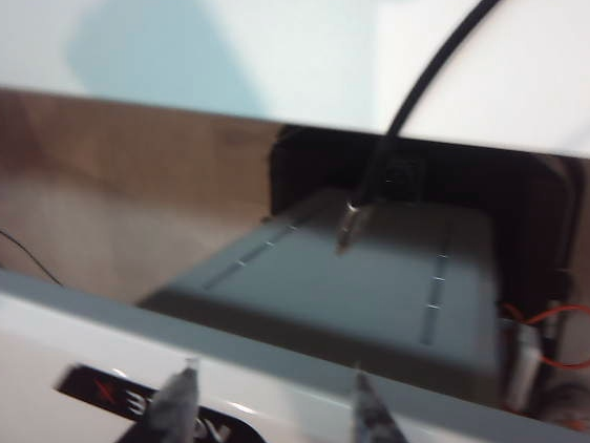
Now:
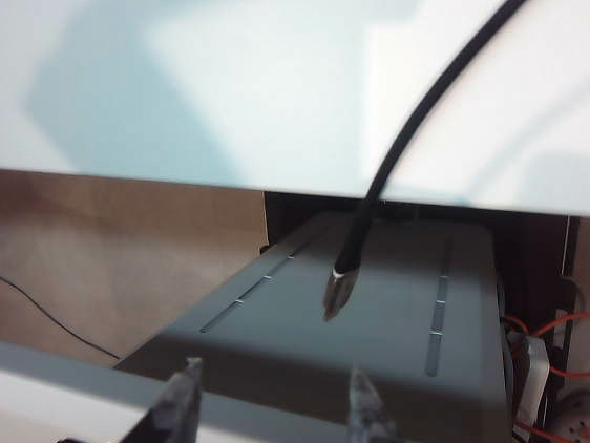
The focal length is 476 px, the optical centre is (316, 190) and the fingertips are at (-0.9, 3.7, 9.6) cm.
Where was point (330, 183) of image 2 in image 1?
[349, 120]
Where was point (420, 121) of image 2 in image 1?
[438, 68]
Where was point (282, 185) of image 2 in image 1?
[305, 117]
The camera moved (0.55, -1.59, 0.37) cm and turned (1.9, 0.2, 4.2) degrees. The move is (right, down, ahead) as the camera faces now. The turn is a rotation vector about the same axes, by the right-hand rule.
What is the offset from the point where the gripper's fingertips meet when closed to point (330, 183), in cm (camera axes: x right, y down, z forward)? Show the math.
Match in image 1: (349, 120)
Lens distortion: small
Without the rotation = (349, 120) rotated by (-1.9, -0.2, -4.2) degrees = (343, 134)
Disparity in y = 134 − 183 = -49 px
Pixels from centre = 134 − 190 = -56 px
Depth = (focal length × move down − pixels from centre × move ahead) ÷ disparity = (476 × (-1.59) − (-56) × 0.37) ÷ (-49) = (-756.84 − (-20.72)) ÷ (-49) = -736.12 ÷ (-49) = 15.0 cm
Right of the camera = (x − centre x) × depth ÷ focal length = (330 − 316) × 15.0 ÷ 476 = 0.4 cm
Down from the camera = (y − centre y) × depth ÷ focal length = (183 − 190) × 15.0 ÷ 476 = -0.2 cm
From the fingertips = (right, down, depth) − fingertips = (0.4, -0.2, 15.0) − (-0.9, 3.7, 9.6) = (1.3, -3.9, 5.4) cm
Between the fingers? no
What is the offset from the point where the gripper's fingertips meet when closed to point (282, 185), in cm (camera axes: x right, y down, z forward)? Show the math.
Match in image 1: (305, 117)
Lens distortion: small
Without the rotation = (305, 117) rotated by (-1.9, -0.2, -4.2) degrees = (299, 134)
Disparity in y = 134 − 185 = -51 px
Pixels from centre = 134 − 190 = -56 px
Depth = (focal length × move down − pixels from centre × move ahead) ÷ disparity = (476 × (-1.59) − (-56) × 0.37) ÷ (-51) = (-756.84 − (-20.72)) ÷ (-51) = -736.12 ÷ (-51) = 14.4 cm
Right of the camera = (x − centre x) × depth ÷ focal length = (282 − 316) × 14.4 ÷ 476 = -1.0 cm
Down from the camera = (y − centre y) × depth ÷ focal length = (185 − 190) × 14.4 ÷ 476 = -0.2 cm
From the fingertips = (right, down, depth) − fingertips = (-1.0, -0.2, 14.4) − (-0.9, 3.7, 9.6) = (-0.1, -3.9, 4.8) cm
Between the fingers? no
